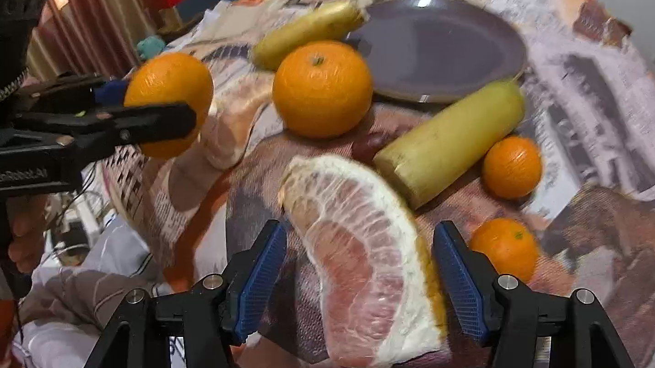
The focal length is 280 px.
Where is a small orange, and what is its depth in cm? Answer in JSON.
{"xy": [321, 88], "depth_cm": 15.8}
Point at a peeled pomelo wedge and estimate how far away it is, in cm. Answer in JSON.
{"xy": [382, 309], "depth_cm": 9.0}
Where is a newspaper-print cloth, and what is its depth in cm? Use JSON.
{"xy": [596, 102], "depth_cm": 19.2}
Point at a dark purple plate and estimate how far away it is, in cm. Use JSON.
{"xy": [425, 47], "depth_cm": 25.5}
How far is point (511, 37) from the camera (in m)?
0.230
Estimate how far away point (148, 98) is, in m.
0.110
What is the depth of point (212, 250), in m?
0.138
